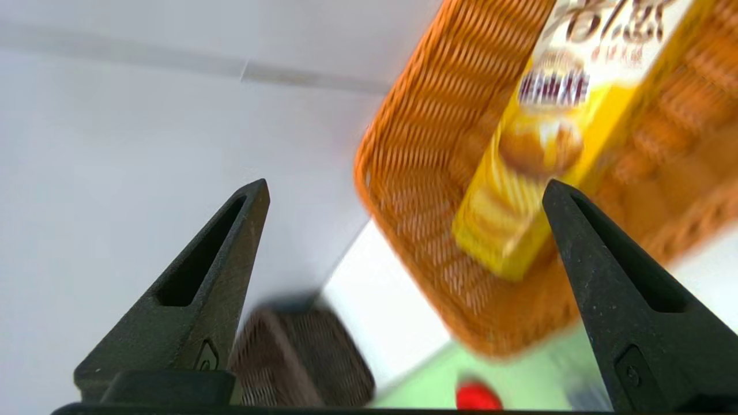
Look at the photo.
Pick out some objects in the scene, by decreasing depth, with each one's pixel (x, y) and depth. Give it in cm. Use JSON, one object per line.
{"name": "dark brown wicker basket", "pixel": [308, 358], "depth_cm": 43.1}
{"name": "green mat", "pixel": [541, 378], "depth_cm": 31.1}
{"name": "orange wicker basket", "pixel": [673, 184], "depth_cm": 21.0}
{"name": "yellow snack box", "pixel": [594, 66], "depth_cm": 20.0}

